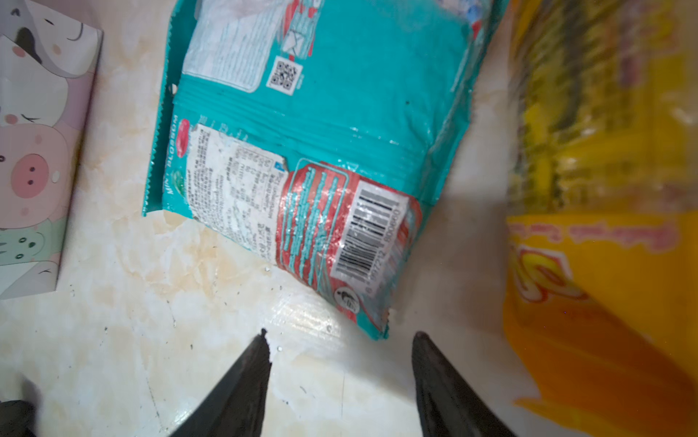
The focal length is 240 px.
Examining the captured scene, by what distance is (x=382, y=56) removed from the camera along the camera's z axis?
84mm

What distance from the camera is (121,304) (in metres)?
0.178

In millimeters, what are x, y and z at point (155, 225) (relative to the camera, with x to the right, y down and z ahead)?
(-125, 12, 167)

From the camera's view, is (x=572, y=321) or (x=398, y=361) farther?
(x=398, y=361)

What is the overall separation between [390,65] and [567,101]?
50mm

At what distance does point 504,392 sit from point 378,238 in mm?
77

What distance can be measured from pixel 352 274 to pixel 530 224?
0.055m

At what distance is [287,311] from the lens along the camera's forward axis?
5.09 inches

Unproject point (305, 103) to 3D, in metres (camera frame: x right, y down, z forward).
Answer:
(-0.013, -0.037, 0.093)

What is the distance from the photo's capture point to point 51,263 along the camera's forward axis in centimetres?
19.9

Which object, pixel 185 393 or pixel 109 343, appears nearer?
pixel 185 393

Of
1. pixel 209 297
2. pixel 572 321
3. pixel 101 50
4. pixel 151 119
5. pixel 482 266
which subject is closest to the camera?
pixel 572 321

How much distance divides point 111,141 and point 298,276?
192mm

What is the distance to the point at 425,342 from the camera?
0.277 feet

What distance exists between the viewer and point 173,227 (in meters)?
0.161

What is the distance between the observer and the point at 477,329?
98 mm

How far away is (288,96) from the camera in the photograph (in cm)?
9.6

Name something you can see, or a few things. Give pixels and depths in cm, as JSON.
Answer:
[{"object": "teal packet", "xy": [321, 132], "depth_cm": 8.9}, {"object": "yellow packet", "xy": [604, 246], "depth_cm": 4.6}]
